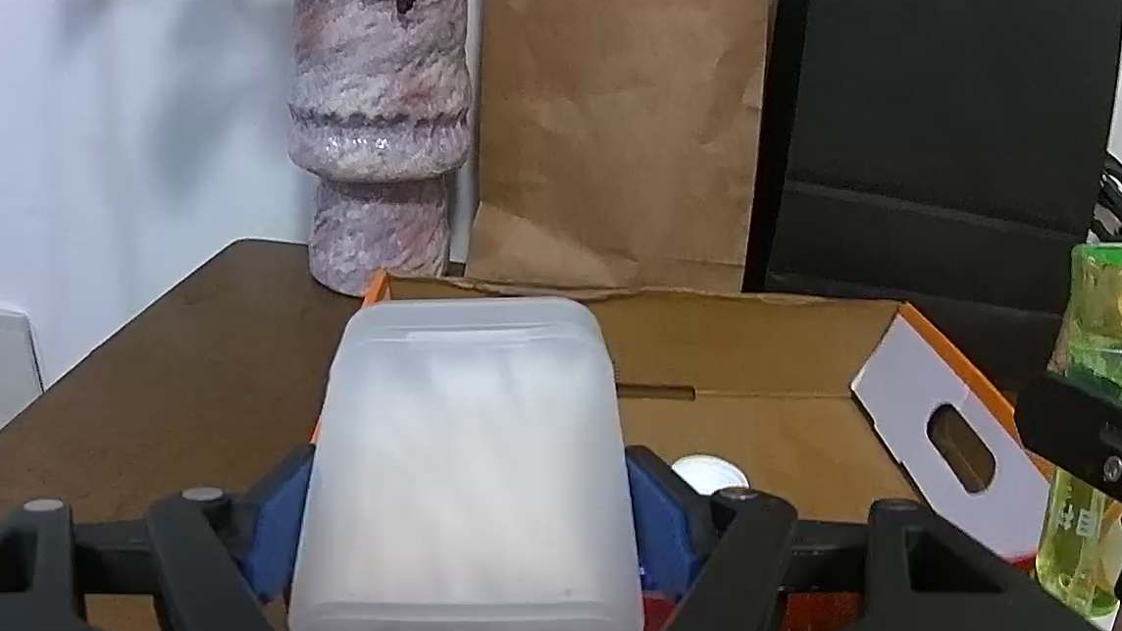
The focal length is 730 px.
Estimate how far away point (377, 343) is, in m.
0.156
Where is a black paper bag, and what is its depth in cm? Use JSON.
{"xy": [940, 116], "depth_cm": 40.4}
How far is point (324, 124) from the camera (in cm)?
48.3
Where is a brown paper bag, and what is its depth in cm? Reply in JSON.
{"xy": [616, 126], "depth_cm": 49.9}
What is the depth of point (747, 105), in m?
0.477
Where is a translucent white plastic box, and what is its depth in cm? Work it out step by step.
Location: (469, 469)
Edges: (309, 483), (627, 489)
Span in pixels = √((627 - 309)² + (489 - 483)²) = 318 px
True span ≈ 5.6 cm
Distance from the camera = focal length · true span / span in pixels = 730 · 5.6 / 318 = 12.9 cm
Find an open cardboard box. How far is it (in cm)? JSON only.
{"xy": [763, 410], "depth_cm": 42.3}
